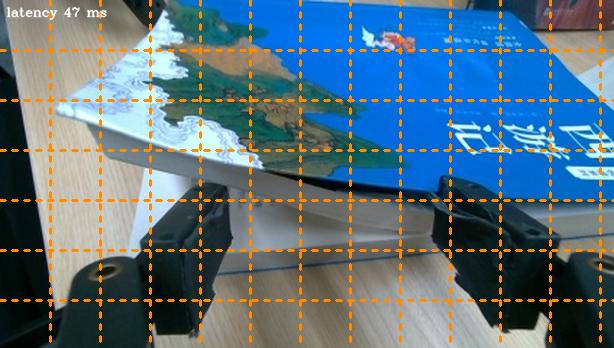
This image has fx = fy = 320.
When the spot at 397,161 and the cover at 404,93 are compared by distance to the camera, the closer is the spot at 397,161.
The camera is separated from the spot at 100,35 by 20.9 centimeters.
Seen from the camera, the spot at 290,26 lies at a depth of 19.2 centimeters.
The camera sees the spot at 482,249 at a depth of 7.6 centimeters.
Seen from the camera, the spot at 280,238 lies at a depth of 13.3 centimeters.
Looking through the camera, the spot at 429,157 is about 11.8 centimeters away.
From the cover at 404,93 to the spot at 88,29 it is 21.0 centimeters.
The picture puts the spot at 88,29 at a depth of 21.0 centimeters.
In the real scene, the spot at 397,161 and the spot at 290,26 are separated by 12.5 centimeters, point to point.
